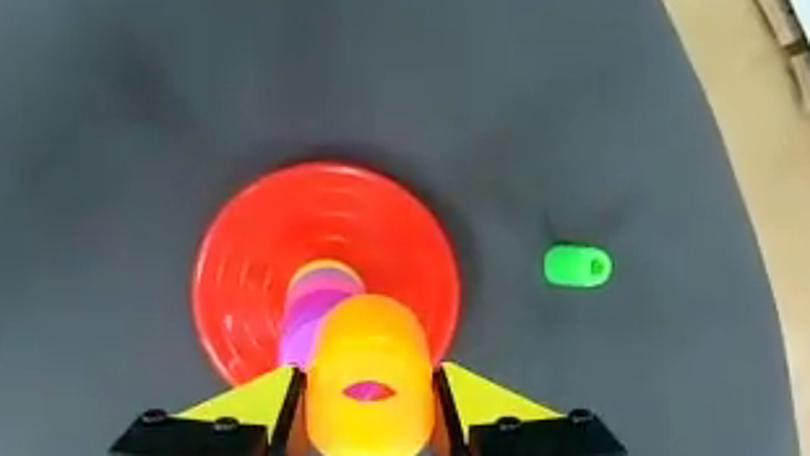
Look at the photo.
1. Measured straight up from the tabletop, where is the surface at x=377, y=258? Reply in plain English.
The surface at x=377, y=258 is 2.3 centimeters above the tabletop.
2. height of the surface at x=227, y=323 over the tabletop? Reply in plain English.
The surface at x=227, y=323 is 2.3 centimeters above the tabletop.
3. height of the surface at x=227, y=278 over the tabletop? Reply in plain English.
Measured up from the tabletop, the surface at x=227, y=278 is at 2.2 centimeters.
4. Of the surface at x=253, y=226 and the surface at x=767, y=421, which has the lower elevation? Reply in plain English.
The one that's lower is the surface at x=767, y=421.
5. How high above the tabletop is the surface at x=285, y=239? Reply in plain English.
The surface at x=285, y=239 is 2.4 centimeters above the tabletop.
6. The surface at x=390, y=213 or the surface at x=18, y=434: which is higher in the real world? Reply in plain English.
Of the surface at x=390, y=213 and the surface at x=18, y=434, the surface at x=390, y=213 is higher.
